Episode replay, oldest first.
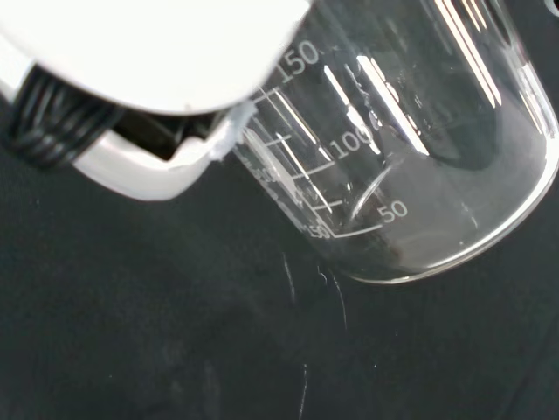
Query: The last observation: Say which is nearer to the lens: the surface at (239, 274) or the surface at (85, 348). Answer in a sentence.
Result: Between the surface at (239, 274) and the surface at (85, 348), the one more in the foreground is the surface at (85, 348).
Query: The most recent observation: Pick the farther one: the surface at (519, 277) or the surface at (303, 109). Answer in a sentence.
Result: Of the two, the surface at (519, 277) and the surface at (303, 109), the farther is the surface at (519, 277).
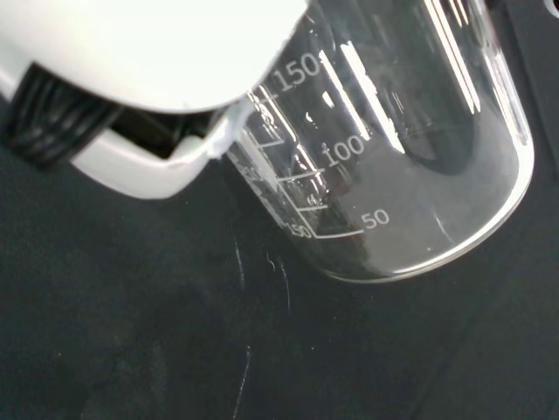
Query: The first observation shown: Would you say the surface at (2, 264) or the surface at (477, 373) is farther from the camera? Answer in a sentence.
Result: Of the surface at (2, 264) and the surface at (477, 373), the more distant from the viewpoint is the surface at (477, 373).
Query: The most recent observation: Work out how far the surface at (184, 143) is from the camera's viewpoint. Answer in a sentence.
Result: The estimated depth of the surface at (184, 143) from the camera is 12.9 centimetres.
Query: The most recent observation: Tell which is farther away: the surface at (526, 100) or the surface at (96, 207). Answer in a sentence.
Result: Between the surface at (526, 100) and the surface at (96, 207), the one lying at greater depth is the surface at (526, 100).
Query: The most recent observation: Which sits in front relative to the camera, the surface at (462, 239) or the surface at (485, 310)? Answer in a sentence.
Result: Between the surface at (462, 239) and the surface at (485, 310), the one more in the foreground is the surface at (462, 239).
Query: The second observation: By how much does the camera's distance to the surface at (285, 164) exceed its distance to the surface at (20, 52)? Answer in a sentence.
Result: The range offset of the surface at (285, 164) beyond the surface at (20, 52) is 3.8 centimetres.
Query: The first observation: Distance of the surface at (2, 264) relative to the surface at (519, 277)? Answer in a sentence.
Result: The 3D distance between the surface at (519, 277) and the surface at (2, 264) comes to 33.7 centimetres.
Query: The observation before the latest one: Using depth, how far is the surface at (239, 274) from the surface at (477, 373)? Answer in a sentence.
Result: The straight-line distance between the surface at (239, 274) and the surface at (477, 373) is 20.4 centimetres.
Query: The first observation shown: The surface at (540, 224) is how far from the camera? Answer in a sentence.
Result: Relative to the camera, the surface at (540, 224) sits at a depth of 40.2 centimetres.
